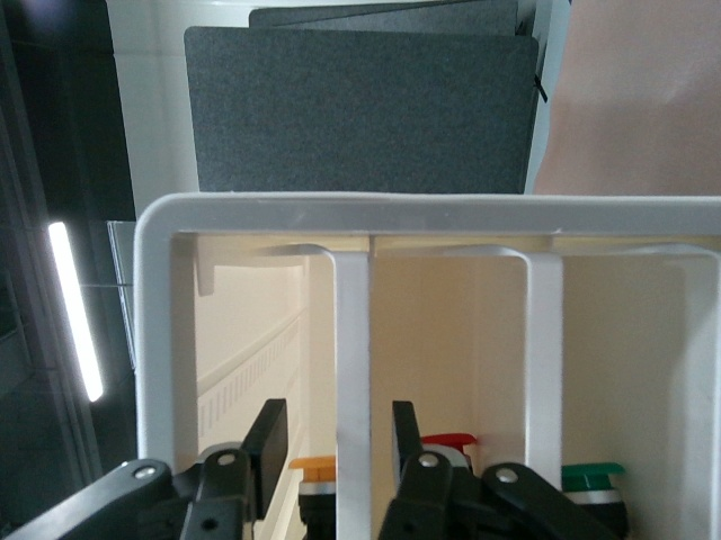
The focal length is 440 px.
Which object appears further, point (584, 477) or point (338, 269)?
point (584, 477)

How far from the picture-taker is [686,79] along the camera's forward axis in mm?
301

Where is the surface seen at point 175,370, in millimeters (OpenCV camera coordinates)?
(-63, 32, 146)

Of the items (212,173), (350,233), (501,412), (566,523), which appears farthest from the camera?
(212,173)

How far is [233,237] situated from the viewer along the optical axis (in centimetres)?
14.8

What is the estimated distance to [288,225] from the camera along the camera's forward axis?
142 millimetres

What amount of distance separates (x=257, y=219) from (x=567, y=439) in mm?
204

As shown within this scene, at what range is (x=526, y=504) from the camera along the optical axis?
97 millimetres

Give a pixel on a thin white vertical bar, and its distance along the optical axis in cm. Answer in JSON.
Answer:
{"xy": [353, 383], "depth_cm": 14.4}

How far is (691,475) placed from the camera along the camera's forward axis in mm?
172

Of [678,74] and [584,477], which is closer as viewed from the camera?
[584,477]

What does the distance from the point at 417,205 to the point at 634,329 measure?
0.138 meters

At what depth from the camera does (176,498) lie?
0.108m

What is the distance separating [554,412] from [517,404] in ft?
0.056

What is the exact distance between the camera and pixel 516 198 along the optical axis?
0.465ft

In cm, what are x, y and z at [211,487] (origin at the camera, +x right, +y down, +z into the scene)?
(-3.6, 5.0, 10.3)

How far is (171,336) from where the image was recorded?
144 millimetres

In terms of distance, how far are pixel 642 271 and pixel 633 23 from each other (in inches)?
11.27

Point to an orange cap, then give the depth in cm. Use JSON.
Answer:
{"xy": [314, 462], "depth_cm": 22.3}
